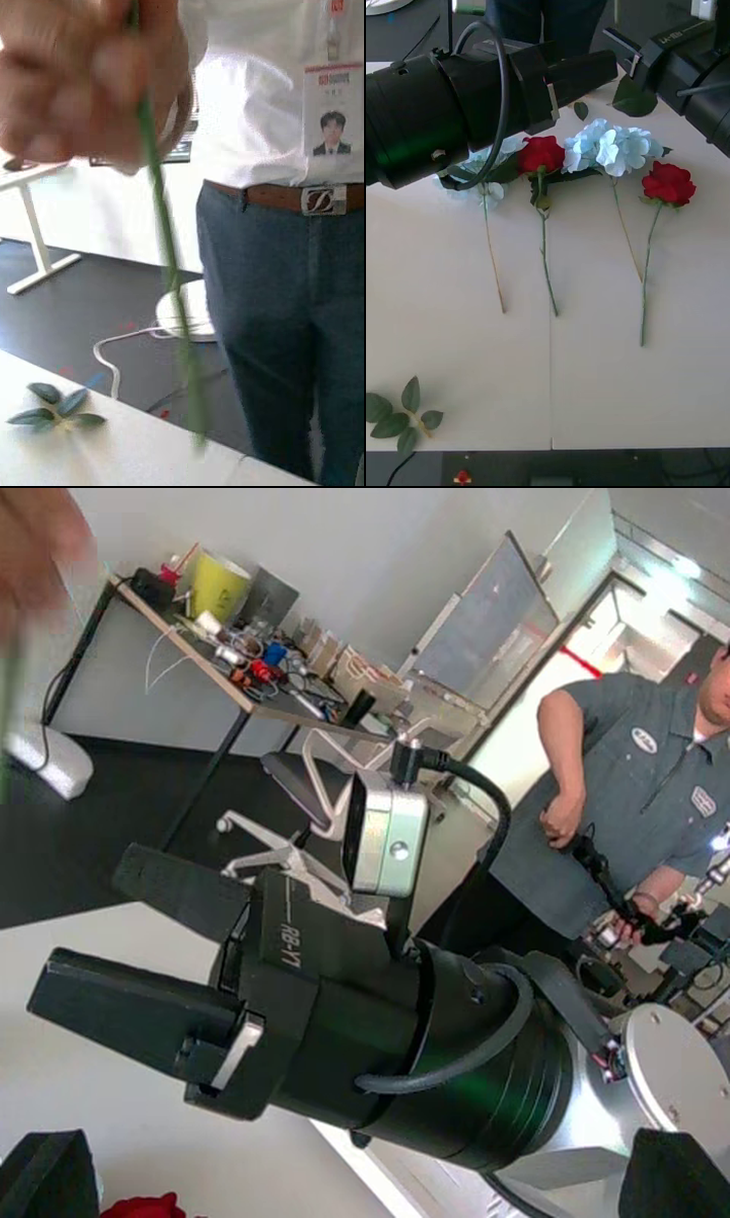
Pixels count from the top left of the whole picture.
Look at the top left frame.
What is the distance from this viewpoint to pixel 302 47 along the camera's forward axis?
0.38 metres

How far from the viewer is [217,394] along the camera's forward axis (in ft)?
5.06

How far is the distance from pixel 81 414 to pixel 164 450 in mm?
134

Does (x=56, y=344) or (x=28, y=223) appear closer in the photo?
(x=56, y=344)

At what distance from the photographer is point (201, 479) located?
413 millimetres

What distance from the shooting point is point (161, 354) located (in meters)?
1.81

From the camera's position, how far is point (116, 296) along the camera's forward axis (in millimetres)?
2367

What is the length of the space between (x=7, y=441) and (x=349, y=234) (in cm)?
49.4

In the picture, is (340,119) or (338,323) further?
(338,323)

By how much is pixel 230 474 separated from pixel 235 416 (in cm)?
110.2

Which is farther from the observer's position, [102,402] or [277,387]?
[277,387]

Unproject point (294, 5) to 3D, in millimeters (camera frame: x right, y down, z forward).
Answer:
(100, -212, 376)

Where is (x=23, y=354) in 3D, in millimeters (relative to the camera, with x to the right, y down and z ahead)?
(-786, 555, 1939)

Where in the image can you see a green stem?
(168,246)

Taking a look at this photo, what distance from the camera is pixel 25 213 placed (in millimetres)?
2659

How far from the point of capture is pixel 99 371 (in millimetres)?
1749

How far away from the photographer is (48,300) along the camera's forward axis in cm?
243.9

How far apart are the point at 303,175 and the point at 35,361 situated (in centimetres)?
177.1
